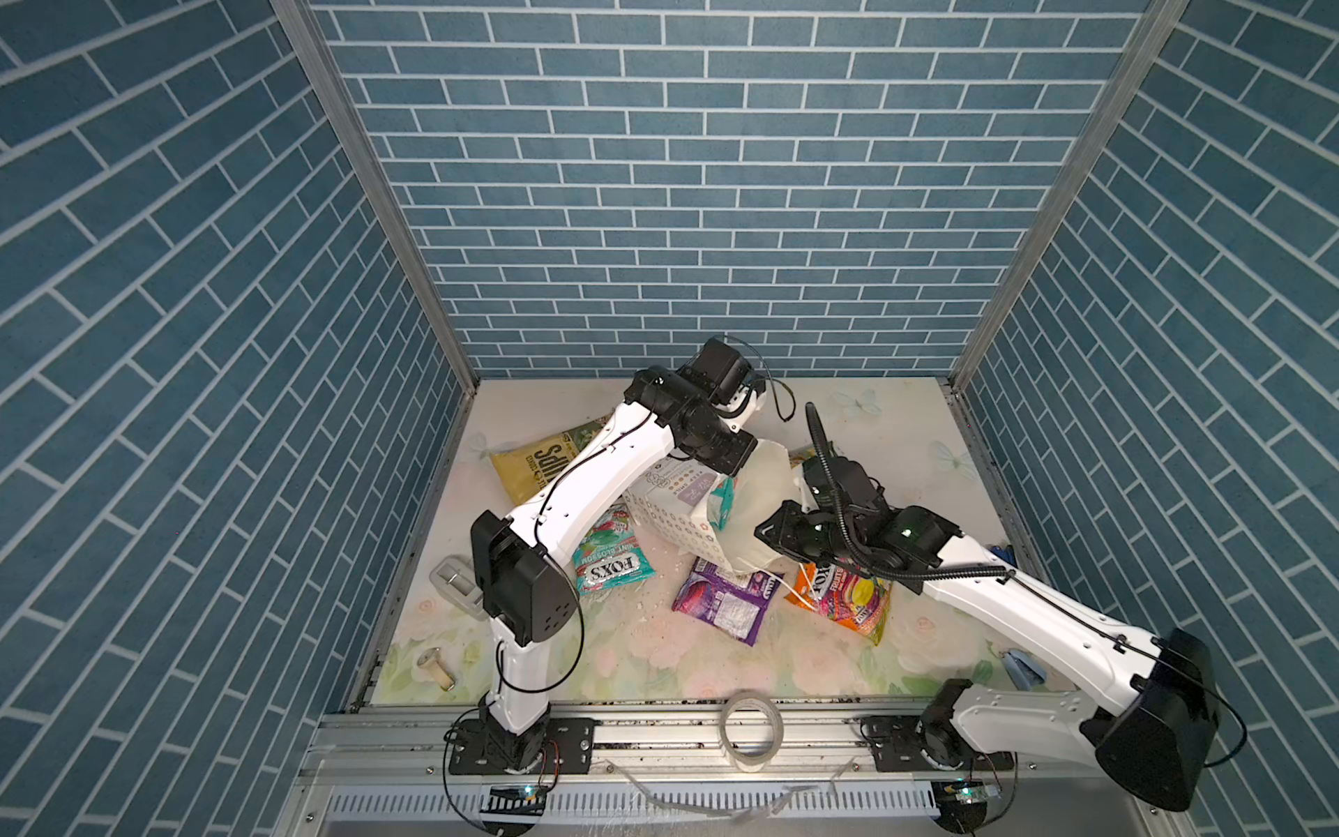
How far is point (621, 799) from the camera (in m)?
0.715
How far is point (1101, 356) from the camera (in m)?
0.839
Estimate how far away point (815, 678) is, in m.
0.821
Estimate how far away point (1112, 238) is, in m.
0.821
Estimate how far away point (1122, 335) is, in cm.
79.6
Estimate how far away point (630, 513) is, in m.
0.976
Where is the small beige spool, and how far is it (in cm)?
(429, 658), 81.5 cm
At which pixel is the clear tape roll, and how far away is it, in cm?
(745, 764), 72.0 cm
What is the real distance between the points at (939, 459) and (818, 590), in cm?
44.1
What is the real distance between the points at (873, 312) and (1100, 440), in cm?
48.1
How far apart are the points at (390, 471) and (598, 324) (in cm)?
50.8
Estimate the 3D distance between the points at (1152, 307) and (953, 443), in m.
0.448
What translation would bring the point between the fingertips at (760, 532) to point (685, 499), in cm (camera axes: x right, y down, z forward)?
-11.4, -4.6, 3.3
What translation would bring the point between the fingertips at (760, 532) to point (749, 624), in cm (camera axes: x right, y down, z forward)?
-1.0, 16.5, 6.6
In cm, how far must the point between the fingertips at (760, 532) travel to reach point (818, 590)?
19.1
